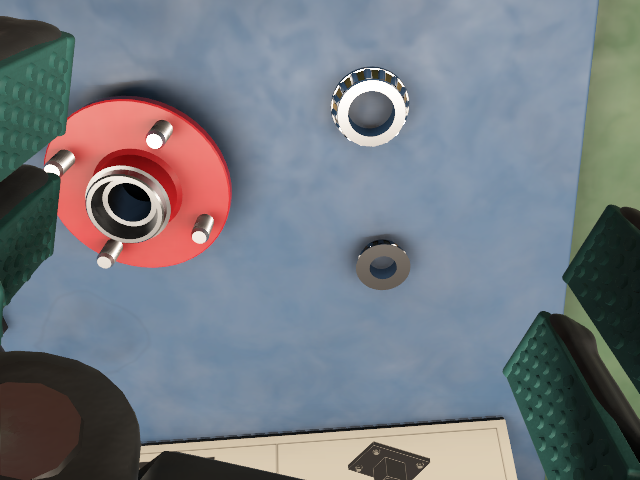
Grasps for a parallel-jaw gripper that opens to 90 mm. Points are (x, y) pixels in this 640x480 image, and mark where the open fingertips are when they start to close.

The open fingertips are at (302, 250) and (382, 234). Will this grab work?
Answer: No

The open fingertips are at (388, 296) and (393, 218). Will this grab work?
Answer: Yes

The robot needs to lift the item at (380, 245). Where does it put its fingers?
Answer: [[341, 264], [422, 253]]

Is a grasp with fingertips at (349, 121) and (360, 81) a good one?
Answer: No

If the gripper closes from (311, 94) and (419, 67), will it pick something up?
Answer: No

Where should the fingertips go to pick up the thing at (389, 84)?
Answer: [[317, 116], [422, 92]]

